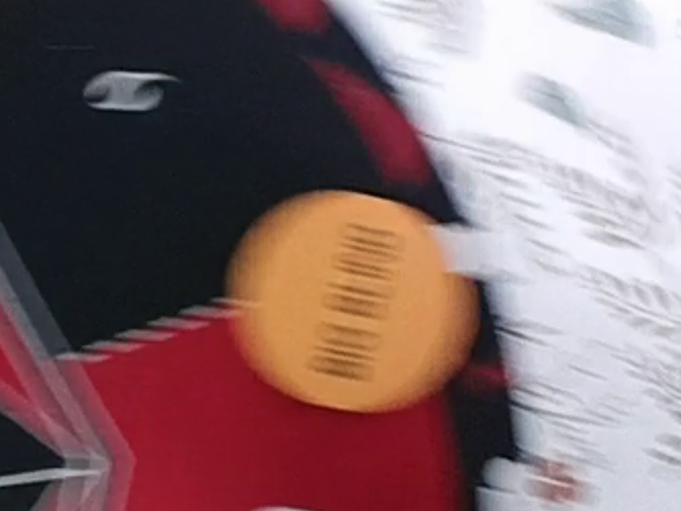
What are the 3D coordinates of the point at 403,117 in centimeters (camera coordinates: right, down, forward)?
(1.6, -3.4, 17.1)

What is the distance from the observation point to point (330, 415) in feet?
0.50

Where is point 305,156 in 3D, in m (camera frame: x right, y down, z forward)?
(-0.008, -0.023, 0.164)

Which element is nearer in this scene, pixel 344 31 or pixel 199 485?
pixel 199 485

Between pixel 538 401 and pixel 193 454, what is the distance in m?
0.08

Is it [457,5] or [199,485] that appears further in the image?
[457,5]

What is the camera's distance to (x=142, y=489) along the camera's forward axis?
0.14 meters

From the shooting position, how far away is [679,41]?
7.73 inches

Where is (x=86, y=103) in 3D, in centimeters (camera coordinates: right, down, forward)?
(-6.0, -3.7, 15.8)

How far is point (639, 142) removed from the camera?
18.4 centimetres

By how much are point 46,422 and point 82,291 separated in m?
0.03

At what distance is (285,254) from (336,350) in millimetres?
24

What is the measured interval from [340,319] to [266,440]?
3.1 centimetres

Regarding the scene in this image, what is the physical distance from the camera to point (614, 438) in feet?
0.54

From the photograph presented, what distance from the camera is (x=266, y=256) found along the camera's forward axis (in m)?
0.15

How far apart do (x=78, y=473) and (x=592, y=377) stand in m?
0.12

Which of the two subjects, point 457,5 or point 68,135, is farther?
point 457,5

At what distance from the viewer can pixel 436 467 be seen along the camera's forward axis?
153 millimetres

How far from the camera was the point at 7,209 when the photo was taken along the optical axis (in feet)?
0.49

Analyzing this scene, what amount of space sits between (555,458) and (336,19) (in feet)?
0.40

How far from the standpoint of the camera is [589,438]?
0.536 feet
